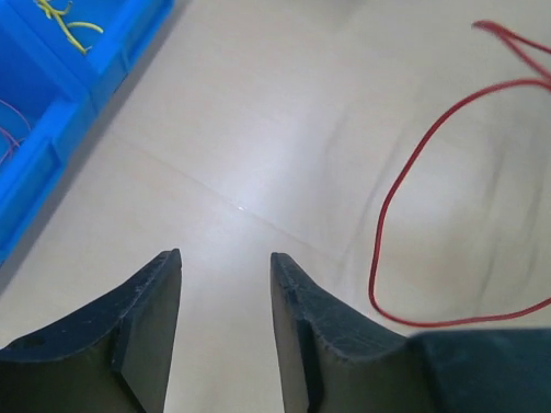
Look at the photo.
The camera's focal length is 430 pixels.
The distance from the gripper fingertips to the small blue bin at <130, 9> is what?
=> The straight-line distance between the gripper tips and the small blue bin at <130, 9> is 8.6 inches.
